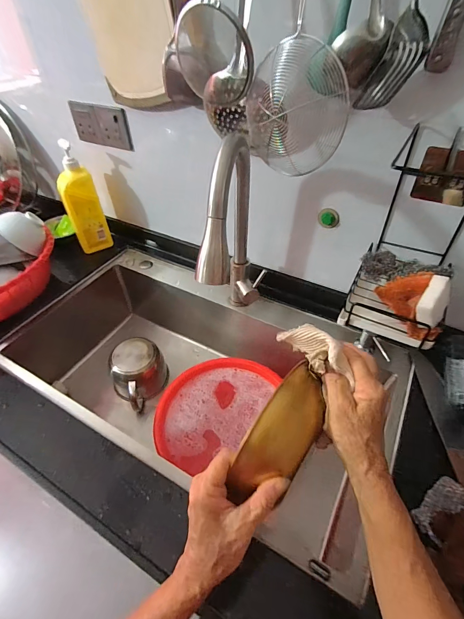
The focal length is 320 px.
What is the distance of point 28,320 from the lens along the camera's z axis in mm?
754

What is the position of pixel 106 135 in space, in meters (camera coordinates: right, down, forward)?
(-0.296, -0.409, 0.761)

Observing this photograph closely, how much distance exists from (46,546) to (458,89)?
2054 millimetres

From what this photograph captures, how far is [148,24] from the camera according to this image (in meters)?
0.550

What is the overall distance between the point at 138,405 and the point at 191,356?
19.2 centimetres

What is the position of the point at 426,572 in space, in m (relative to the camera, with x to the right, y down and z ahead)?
(0.158, 0.214, 0.264)

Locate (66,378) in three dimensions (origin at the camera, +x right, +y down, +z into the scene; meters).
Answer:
(-0.441, 0.184, 0.860)

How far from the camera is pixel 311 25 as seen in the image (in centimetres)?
45.8

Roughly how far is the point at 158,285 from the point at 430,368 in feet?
2.487

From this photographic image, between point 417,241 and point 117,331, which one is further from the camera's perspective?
point 117,331

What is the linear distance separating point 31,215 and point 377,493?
0.843 m

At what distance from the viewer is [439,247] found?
55.3cm

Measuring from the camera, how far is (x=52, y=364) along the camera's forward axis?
0.821 metres

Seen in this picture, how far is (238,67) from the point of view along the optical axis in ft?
1.571

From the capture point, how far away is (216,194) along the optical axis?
43.8 centimetres

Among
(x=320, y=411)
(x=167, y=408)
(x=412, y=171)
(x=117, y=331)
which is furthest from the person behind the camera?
(x=117, y=331)

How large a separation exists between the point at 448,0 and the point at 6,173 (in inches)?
42.32

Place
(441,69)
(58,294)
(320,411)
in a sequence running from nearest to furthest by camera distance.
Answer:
(320,411) → (441,69) → (58,294)

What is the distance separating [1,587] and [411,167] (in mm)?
2124

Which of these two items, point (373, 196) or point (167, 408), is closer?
point (373, 196)

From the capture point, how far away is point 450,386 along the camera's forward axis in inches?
22.80

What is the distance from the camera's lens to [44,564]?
145.5 cm

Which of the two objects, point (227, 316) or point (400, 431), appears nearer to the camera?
point (400, 431)
